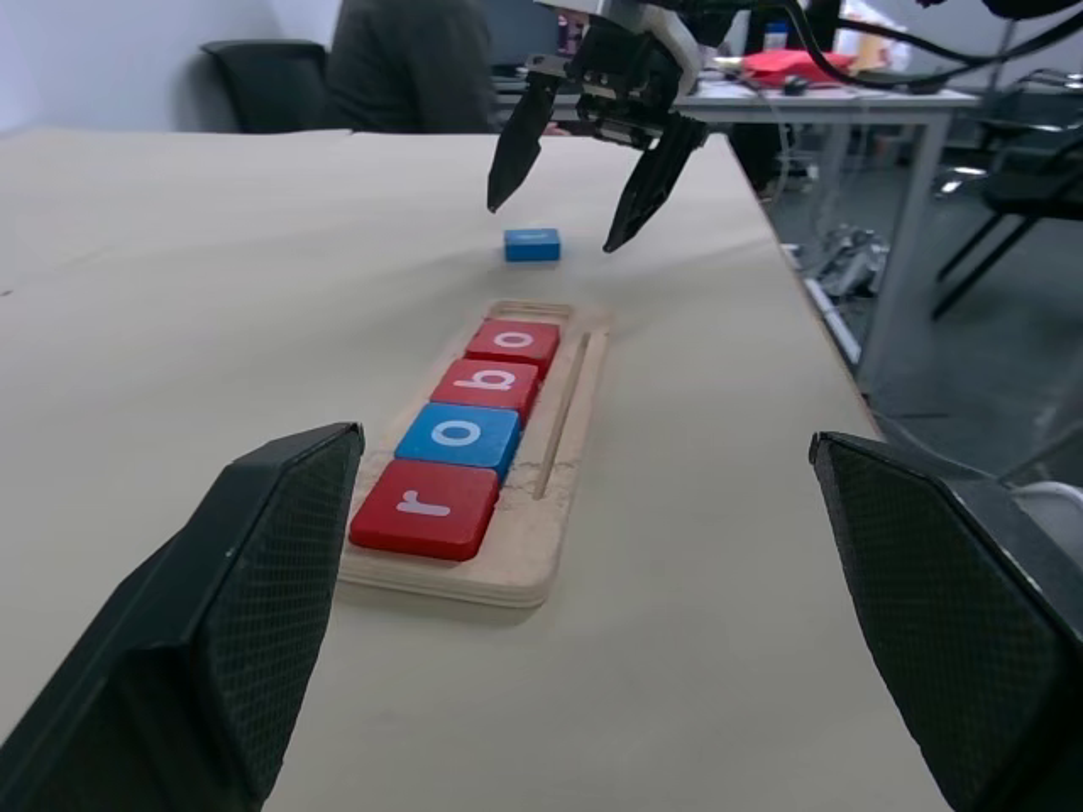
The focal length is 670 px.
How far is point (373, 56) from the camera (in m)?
0.949
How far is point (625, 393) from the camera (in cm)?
23.4
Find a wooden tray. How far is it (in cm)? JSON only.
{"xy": [513, 570], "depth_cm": 15.1}
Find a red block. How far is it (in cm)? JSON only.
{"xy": [427, 508], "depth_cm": 16.2}
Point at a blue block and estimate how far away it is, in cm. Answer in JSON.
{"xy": [457, 435], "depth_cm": 18.9}
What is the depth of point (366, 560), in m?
0.153
